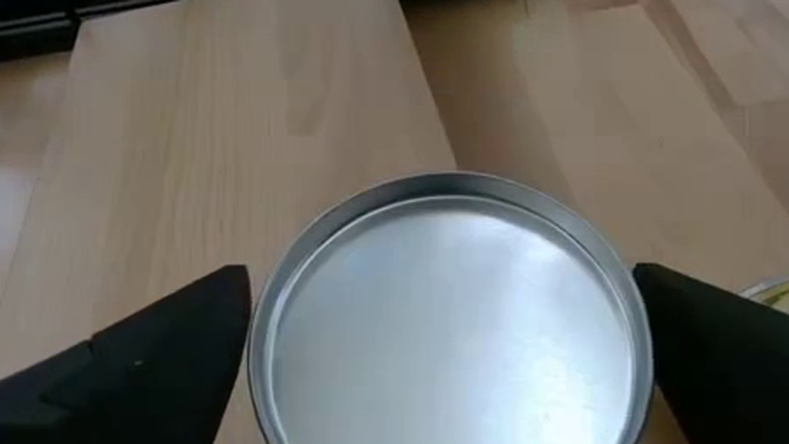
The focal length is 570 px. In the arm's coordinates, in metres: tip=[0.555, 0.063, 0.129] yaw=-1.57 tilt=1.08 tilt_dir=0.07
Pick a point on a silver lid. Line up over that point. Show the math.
Silver lid: pixel (451, 340)
Spot straight below the gripper: (454, 290)
Gap right in the picture ≈ 0.000 m
Gap up in the picture ≈ -0.016 m
Picture right, in the arm's axes = (cos(yaw), sin(yaw)) = (cos(-1.57), sin(-1.57)) = (0.001, -1.000)
Picture up, in the arm's axes = (-sin(yaw), cos(yaw)) = (1.000, 0.001)
Move = gap right · picture right + gap up · picture up = 0.000 · (0.001, -1.000) + (-0.016) · (1.000, 0.001) = (-0.016, 0.000) m
Target = tip + move = (0.555, 0.063) + (-0.016, 0.000) = (0.539, 0.063) m
Distance to move = √((-0.016)² + 0.000²) = 0.016 m
Already lined up (within 0.02 m)? 0.016 < 0.02, so yes
